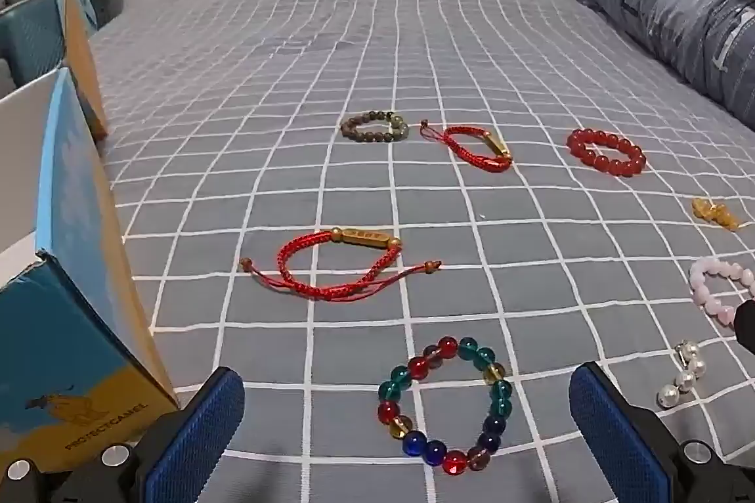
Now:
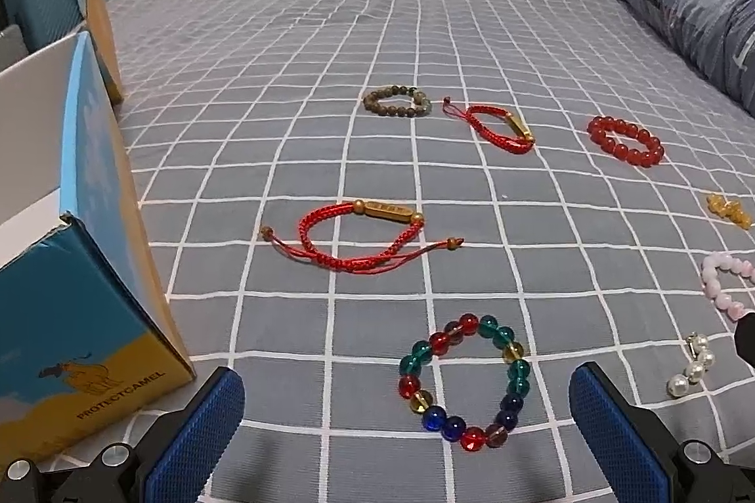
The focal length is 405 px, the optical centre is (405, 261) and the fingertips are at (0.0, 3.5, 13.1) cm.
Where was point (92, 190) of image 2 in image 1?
[70, 226]
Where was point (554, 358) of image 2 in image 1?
[537, 377]
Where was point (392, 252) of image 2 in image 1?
[370, 278]
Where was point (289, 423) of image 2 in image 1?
[271, 452]
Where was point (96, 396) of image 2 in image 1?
[83, 428]
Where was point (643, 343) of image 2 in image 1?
[630, 356]
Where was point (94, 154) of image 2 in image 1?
[74, 191]
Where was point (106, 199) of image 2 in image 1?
[85, 235]
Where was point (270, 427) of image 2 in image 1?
[252, 456]
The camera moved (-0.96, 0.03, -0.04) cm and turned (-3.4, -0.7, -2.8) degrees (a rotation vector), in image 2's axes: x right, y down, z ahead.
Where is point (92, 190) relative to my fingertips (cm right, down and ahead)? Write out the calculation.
In image 1: (70, 226)
Lens distortion: too large to triangulate
Depth by eye: about 11.6 cm
Right of the camera: about -11.7 cm
Down from the camera: about -2.7 cm
From the fingertips = (right, down, depth) - fingertips = (-11.7, -2.7, 11.6) - (0.0, 3.5, 13.1) = (-11.7, -6.2, -1.5) cm
Between the fingers? no
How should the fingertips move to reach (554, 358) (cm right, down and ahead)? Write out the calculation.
In image 1: (537, 377)
Lens distortion: too large to triangulate
Depth by eye: about 18.6 cm
Right of the camera: about 7.3 cm
Down from the camera: about 4.8 cm
From the fingertips = (right, down, depth) - fingertips = (7.3, 4.8, 18.6) - (0.0, 3.5, 13.1) = (7.3, 1.3, 5.5) cm
Between the fingers? no
